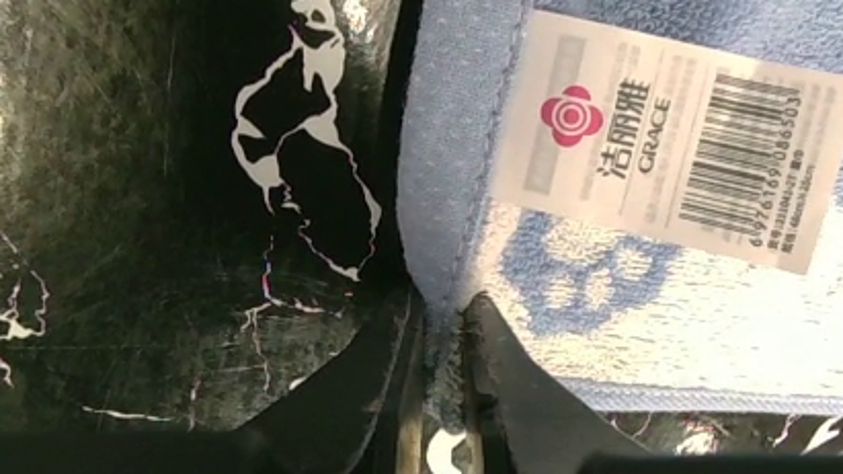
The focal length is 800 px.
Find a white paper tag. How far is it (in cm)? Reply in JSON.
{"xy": [677, 140], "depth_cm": 15.5}
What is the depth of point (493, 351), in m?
0.113
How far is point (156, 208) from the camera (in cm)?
13.2
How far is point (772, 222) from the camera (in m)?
0.170
